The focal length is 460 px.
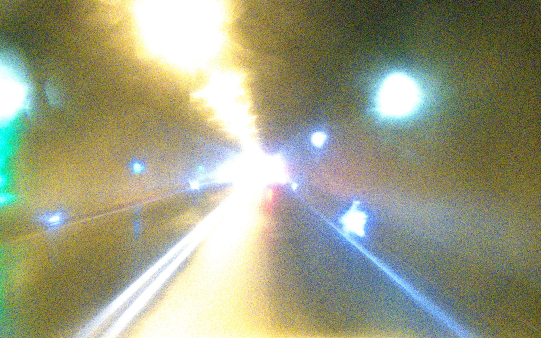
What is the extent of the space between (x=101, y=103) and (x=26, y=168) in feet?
19.4

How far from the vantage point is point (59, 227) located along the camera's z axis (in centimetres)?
1137

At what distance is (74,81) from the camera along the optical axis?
15.4m

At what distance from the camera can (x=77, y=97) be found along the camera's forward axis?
16100mm

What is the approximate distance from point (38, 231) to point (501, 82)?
9764 millimetres

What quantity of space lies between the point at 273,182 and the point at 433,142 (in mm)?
27388

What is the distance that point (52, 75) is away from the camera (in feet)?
47.9

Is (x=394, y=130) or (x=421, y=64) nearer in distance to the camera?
(x=421, y=64)

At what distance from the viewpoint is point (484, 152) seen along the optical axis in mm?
7683

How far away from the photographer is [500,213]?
23.0ft

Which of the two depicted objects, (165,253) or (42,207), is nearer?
(165,253)

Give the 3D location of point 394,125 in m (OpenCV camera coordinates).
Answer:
(3.48, -1.16, 12.97)

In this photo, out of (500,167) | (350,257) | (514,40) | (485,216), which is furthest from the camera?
(350,257)

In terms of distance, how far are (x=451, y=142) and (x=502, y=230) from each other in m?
2.62

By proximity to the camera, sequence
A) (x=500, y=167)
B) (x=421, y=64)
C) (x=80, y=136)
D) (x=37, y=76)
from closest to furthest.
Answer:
(x=500, y=167) → (x=421, y=64) → (x=37, y=76) → (x=80, y=136)

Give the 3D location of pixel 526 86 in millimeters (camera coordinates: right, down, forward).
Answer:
(3596, -1114, 6490)

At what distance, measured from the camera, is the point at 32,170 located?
1359cm

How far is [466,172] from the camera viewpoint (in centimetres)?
825

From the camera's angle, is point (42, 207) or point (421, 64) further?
point (42, 207)

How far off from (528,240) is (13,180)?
1190cm

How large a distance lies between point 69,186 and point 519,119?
46.4ft

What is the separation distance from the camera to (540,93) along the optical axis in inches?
243

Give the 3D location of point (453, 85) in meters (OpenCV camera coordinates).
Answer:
(3.48, -1.52, 8.80)
